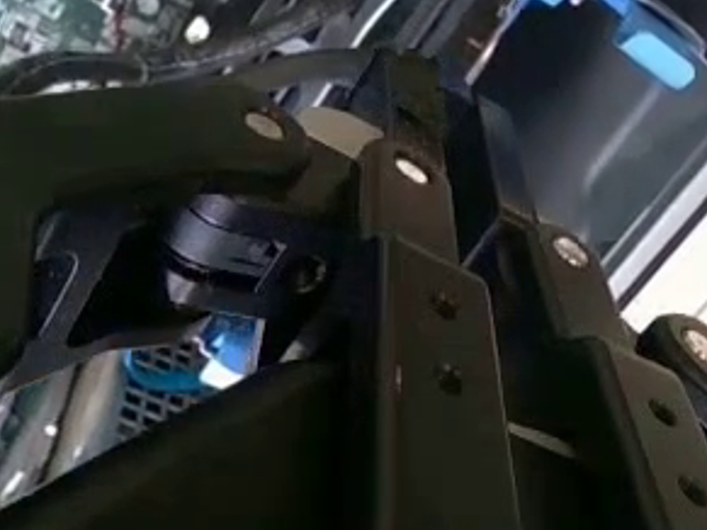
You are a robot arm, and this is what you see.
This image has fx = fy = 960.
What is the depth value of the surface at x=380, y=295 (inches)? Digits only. 3.5
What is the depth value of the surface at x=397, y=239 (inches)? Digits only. 3.9
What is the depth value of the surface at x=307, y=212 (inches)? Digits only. 4.2
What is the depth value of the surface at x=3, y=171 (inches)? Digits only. 3.3
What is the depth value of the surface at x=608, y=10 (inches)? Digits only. 9.9
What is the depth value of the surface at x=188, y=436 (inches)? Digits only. 3.0
